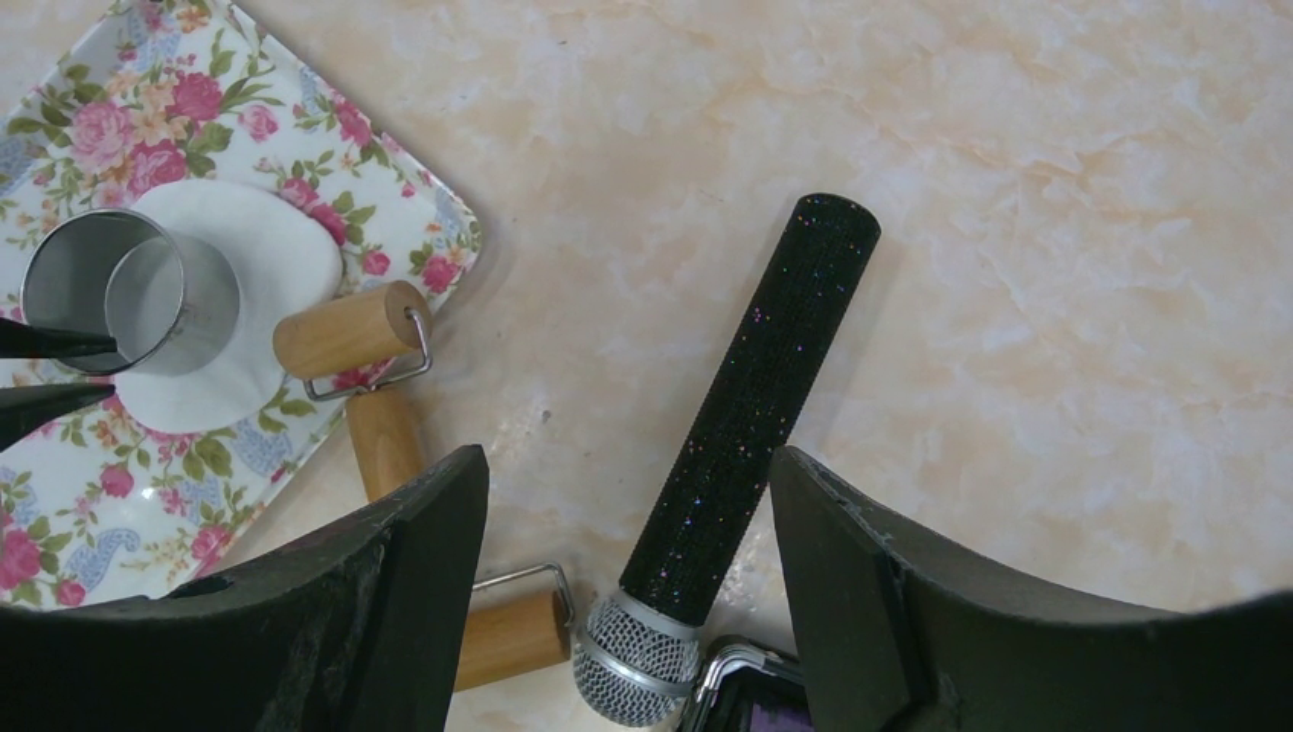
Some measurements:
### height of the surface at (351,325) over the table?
1.7 inches.

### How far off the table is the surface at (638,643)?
1.9 inches.

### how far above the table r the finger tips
6.1 inches.

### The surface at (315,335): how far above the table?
1.5 inches.

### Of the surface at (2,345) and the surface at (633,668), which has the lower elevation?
The surface at (633,668).

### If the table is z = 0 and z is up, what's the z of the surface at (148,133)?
0.0 inches.

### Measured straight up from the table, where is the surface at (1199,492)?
0.0 inches.

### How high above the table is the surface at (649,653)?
1.9 inches.

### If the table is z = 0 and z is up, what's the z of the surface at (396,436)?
1.2 inches.

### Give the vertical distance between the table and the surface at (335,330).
1.6 inches.

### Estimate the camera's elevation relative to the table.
12.0 inches.

